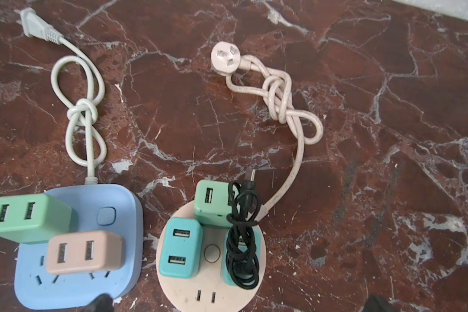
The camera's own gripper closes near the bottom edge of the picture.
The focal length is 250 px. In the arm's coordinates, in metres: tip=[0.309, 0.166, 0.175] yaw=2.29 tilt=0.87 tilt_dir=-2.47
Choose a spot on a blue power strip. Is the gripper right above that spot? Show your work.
Blue power strip: pixel (45, 292)
Spot straight below the gripper: (224, 289)
Gap right in the image ≈ -0.149 m
Gap up in the image ≈ 0.000 m
Image right, in the arm's axes = (cos(yaw), sin(yaw)) = (cos(2.29), sin(2.29)) = (-0.659, 0.752)
Image up, in the arm's axes = (-sin(yaw), cos(yaw)) = (-0.752, -0.659)
Move = gap right · image right + gap up · image up = -0.149 · (-0.659, 0.752) + 0.000 · (-0.752, -0.659) = (0.098, -0.112) m
Target = tip + move = (0.309, 0.166) + (0.098, -0.112) = (0.407, 0.054) m
Length of the move = √(0.098² + (-0.112)²) = 0.149 m
Lined up (within 0.02 m)? 0.149 ≥ 0.02, so no
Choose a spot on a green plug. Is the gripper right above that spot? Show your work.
Green plug: pixel (25, 219)
Spot straight below the gripper: (224, 289)
Gap right in the image ≈ -0.146 m
Gap up in the image ≈ 0.047 m
Image right, in the arm's axes = (cos(yaw), sin(yaw)) = (cos(2.29), sin(2.29)) = (-0.659, 0.752)
Image up, in the arm's axes = (-sin(yaw), cos(yaw)) = (-0.752, -0.659)
Move = gap right · image right + gap up · image up = -0.146 · (-0.659, 0.752) + 0.047 · (-0.752, -0.659) = (0.061, -0.141) m
Target = tip + move = (0.309, 0.166) + (0.061, -0.141) = (0.370, 0.025) m
Length of the move = √(0.061² + (-0.141)²) = 0.154 m
Lined up (within 0.02 m)? 0.154 ≥ 0.02, so no
